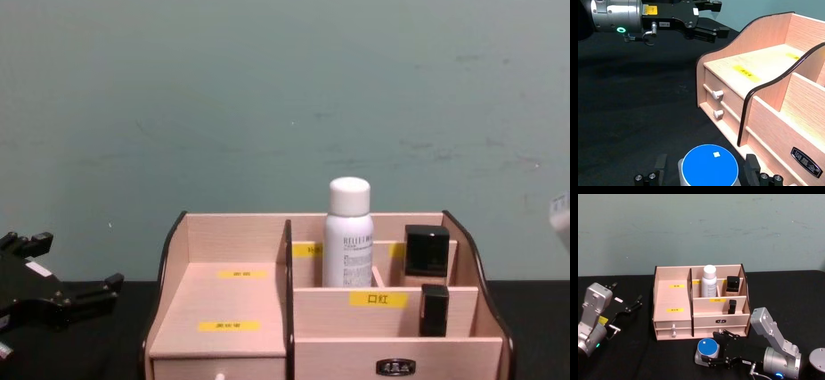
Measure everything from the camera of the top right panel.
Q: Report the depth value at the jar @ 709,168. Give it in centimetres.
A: Around 18.0cm.
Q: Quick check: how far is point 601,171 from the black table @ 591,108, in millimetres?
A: Around 142mm.
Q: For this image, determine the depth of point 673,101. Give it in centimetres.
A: It's 35.6cm away.
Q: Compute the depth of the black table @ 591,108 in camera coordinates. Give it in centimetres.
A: 33.9cm from the camera.
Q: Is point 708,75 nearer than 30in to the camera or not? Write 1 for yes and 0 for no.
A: 1
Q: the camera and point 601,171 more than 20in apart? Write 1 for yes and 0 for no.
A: 0
